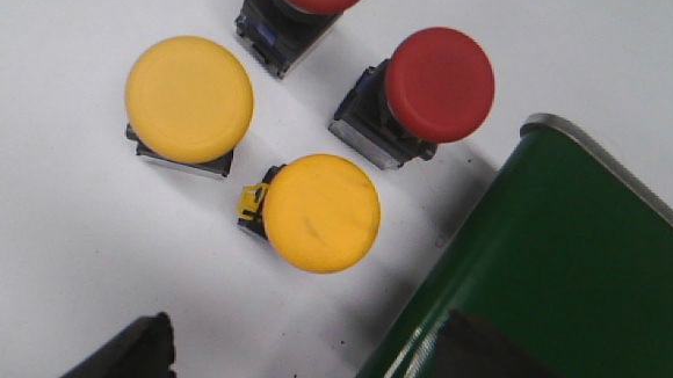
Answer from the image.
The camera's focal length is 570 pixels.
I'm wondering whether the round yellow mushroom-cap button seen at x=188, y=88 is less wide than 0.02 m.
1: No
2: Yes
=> 1: No
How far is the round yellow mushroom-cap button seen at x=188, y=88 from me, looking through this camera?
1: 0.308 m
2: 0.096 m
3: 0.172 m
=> 3: 0.172 m
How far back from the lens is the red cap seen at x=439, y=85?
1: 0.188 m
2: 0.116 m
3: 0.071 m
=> 1: 0.188 m
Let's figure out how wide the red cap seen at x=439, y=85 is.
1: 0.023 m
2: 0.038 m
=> 2: 0.038 m
